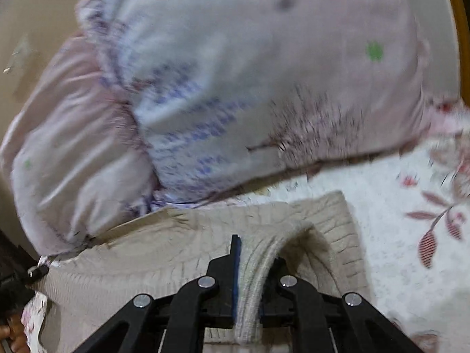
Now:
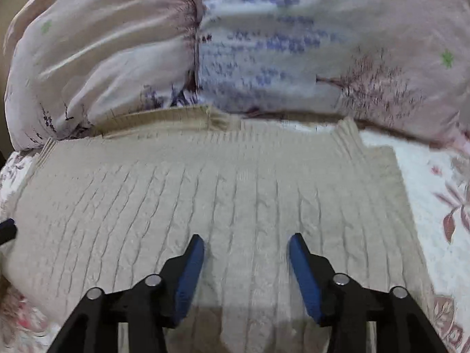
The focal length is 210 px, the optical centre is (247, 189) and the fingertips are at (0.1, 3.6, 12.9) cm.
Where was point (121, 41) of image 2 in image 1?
[88, 168]
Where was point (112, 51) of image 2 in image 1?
[85, 177]
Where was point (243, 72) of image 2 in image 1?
[186, 168]
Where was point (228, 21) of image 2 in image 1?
[156, 128]
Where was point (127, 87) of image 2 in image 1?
[107, 206]
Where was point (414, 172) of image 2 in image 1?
[379, 199]
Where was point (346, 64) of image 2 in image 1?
[268, 123]
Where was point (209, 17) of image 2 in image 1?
[142, 127]
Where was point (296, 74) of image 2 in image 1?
[228, 154]
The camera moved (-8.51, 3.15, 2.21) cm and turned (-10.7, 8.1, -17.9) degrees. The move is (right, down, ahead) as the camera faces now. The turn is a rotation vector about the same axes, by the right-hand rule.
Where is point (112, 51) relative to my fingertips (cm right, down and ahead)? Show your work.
Match in image 1: (85, 177)
Lens distortion: too large to triangulate
Depth by eye ≈ 17.3 cm
Right of the camera ≈ -16.5 cm
Down from the camera ≈ -16.9 cm
Offset = (right, down, depth) - fingertips = (-16.5, -16.9, 17.3) - (0.1, 3.6, 12.9) = (-16.6, -20.5, 4.4) cm
Between the fingers? no
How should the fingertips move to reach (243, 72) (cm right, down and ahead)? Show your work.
Match in image 1: (186, 168)
Lens distortion: large, but it has little effect on this depth
With the camera's turn undone = (186, 168) rotated by (10.7, -8.1, 17.9) degrees = (166, 101)
Disparity in x = 166 - 243 = -77 px
Pixels from centre = 166 - 247 = -81 px
Depth = (focal length · move right - pixels from centre · move ahead) / disparity = (210 · (-8.51) - (-81) · 2.21) / (-77) = (-1787.1 - (-179.01)) / (-77) = -1608.09 / (-77) = 20.9 cm
Right of the camera ≈ -0.4 cm
Down from the camera ≈ -13.1 cm
Offset = (right, down, depth) - fingertips = (-0.4, -13.1, 20.9) - (0.1, 3.6, 12.9) = (-0.5, -16.7, 8.0) cm
Between the fingers? no
